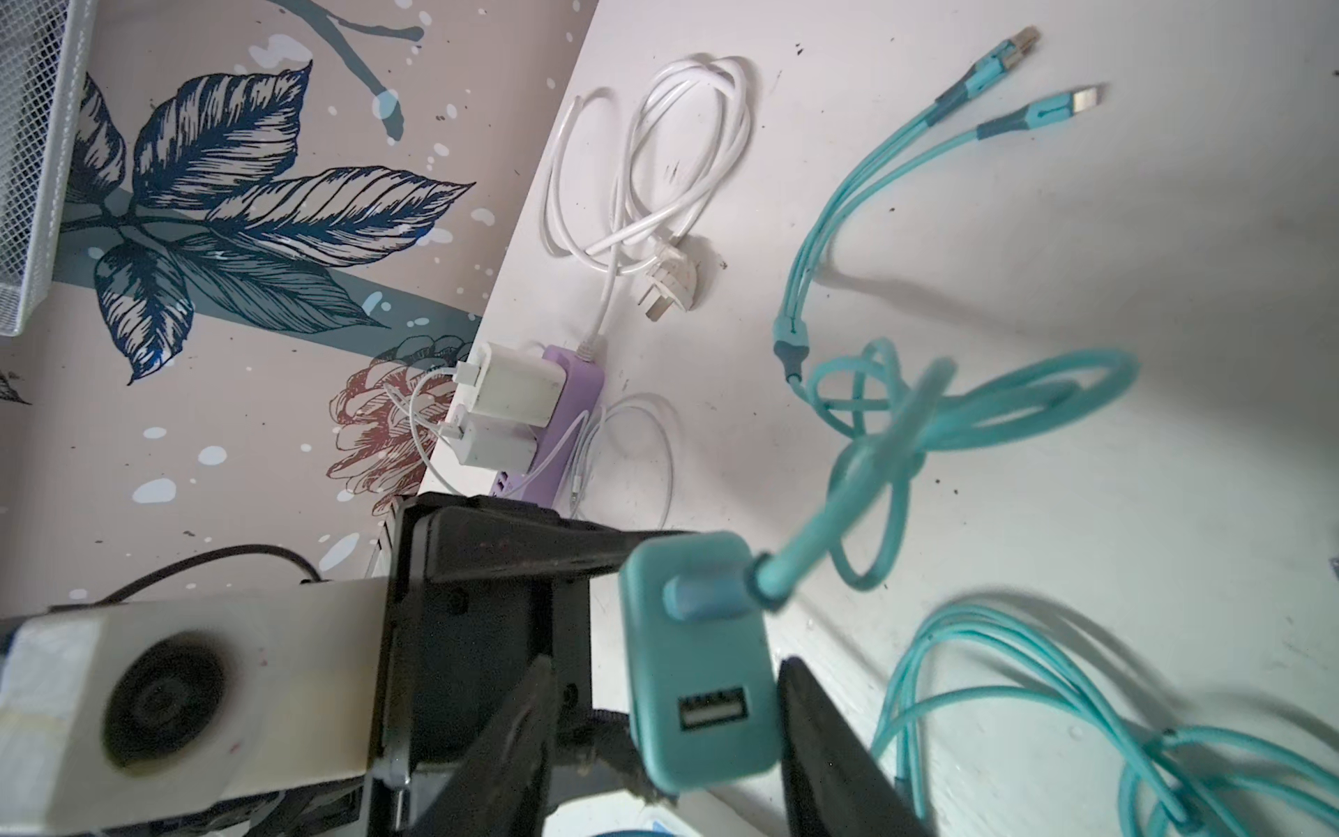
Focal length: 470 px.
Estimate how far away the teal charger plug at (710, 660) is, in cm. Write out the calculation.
Actual span ≈ 2.6 cm
Edge pixels: (628, 670), (769, 653)
Span in pixels = √((769 - 628)² + (670 - 653)²) = 142 px
Distance from the camera = focal length · actual span / span in pixels = 470 · 2.6 / 142 = 8.6 cm
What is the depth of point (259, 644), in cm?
10.0
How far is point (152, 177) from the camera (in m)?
0.409
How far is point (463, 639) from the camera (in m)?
0.145
